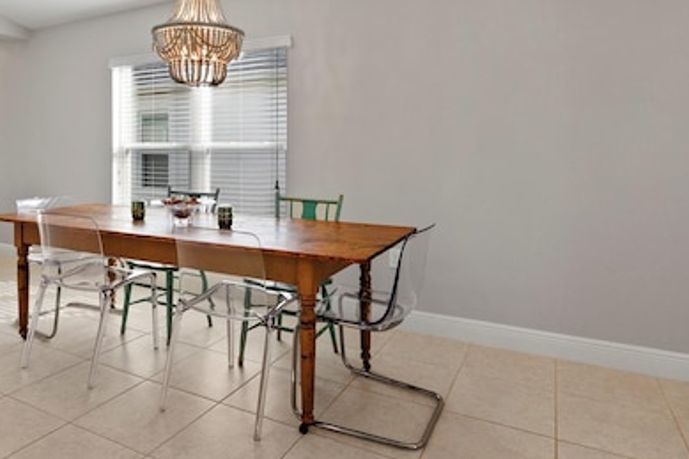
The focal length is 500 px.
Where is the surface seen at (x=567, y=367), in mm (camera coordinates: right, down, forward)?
(1217, 748, 3044)

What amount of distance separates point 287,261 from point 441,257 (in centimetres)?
150

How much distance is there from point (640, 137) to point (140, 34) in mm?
3915

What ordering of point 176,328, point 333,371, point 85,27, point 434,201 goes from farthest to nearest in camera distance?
point 85,27 > point 434,201 > point 333,371 > point 176,328

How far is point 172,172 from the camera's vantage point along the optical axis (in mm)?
4297

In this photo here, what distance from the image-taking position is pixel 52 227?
2.66 metres

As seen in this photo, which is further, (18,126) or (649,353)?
(18,126)

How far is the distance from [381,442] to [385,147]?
1896mm

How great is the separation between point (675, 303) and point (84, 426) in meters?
3.01

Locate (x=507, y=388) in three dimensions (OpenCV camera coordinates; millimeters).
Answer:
(801, 789, 2741)

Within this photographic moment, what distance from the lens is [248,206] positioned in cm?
400

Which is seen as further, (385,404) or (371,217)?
(371,217)

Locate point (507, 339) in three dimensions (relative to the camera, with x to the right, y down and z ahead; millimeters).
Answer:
(967, 649, 3268)

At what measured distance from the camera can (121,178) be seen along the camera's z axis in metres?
4.53

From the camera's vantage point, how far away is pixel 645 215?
291cm

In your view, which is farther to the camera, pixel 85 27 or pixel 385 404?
pixel 85 27

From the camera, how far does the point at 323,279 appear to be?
218cm

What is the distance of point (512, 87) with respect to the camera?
10.0 ft

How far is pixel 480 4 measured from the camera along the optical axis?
306cm

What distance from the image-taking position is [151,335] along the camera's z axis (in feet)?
10.5

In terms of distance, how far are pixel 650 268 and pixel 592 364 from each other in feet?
2.05

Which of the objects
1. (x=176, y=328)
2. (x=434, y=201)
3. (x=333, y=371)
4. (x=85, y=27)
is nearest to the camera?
(x=176, y=328)

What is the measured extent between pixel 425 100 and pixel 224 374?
2.08 meters
